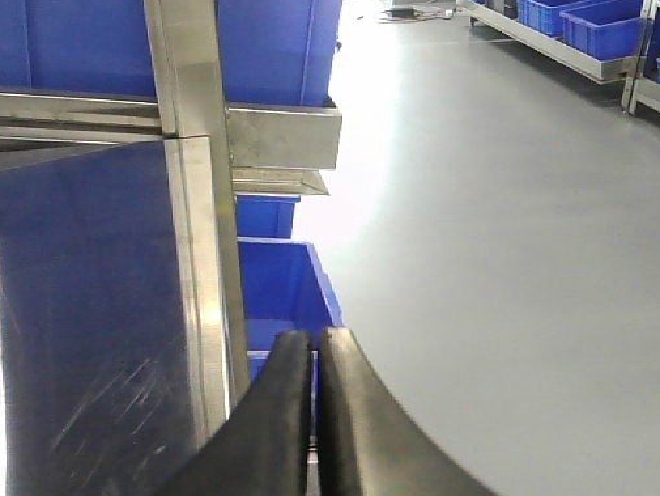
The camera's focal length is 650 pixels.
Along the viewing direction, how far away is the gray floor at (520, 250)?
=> 77.9 in
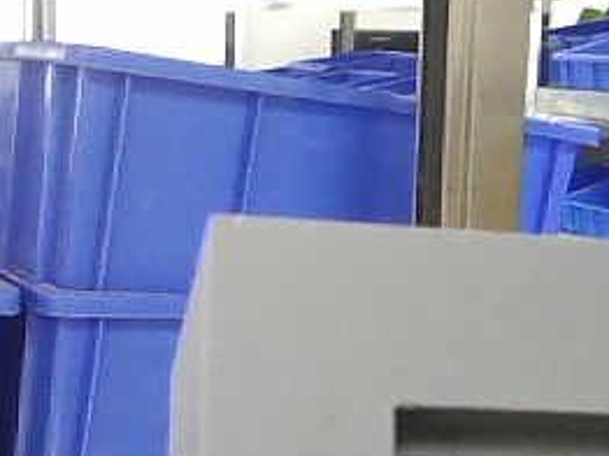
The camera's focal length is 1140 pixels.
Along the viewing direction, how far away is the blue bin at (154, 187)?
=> 30.8 in
